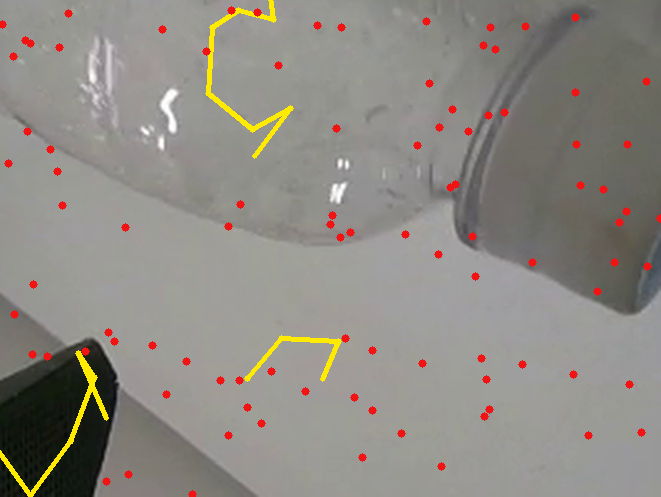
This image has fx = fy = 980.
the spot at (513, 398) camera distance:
281 mm.
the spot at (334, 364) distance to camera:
378 mm.
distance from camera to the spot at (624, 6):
135 mm.
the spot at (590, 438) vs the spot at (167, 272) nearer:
The spot at (590, 438).
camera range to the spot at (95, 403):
148 mm.
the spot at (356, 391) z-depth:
391 mm.
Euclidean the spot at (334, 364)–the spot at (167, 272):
101 mm.
